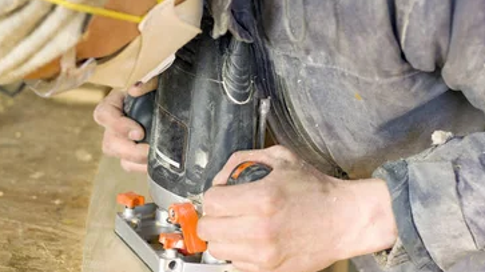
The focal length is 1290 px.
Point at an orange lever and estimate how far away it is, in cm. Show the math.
Position in the image: (187, 226)
Edge pixels: (178, 204), (198, 252)
Size in pixels = sqrt((198 - 178)^2 + (252 - 204)^2) = 52 px
True size ≈ 5.1 cm
Depth = focal length * true size / size in pixels = 1290 * 5.1 / 52 = 126.5 cm
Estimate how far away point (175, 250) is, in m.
1.292
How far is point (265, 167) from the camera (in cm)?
121.8
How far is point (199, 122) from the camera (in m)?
1.260
